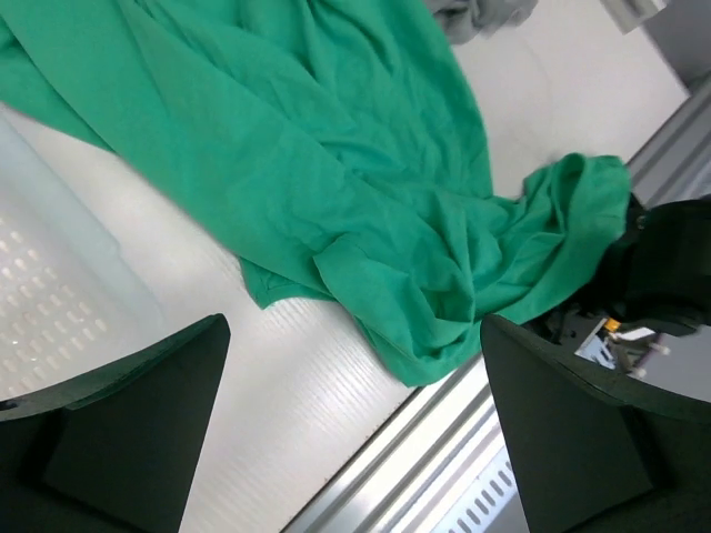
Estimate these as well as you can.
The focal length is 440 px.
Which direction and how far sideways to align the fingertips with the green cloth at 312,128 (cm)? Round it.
left: 3 centimetres
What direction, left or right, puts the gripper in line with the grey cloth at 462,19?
right
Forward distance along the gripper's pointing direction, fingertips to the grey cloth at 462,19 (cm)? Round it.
~34 centimetres
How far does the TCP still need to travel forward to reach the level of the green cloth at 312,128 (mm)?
~193 millimetres
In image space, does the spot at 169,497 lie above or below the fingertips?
below
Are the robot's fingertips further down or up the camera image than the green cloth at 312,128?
down
